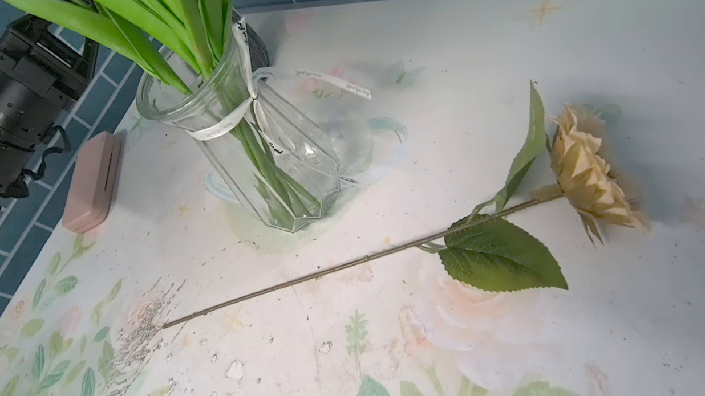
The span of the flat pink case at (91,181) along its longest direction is 16.2cm.
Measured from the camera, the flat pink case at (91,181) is 59.7cm away.
